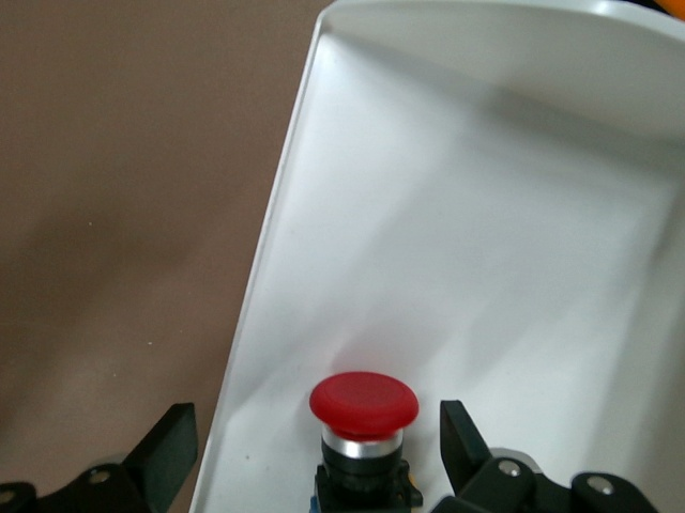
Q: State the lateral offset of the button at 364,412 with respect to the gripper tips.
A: 0.7 in right
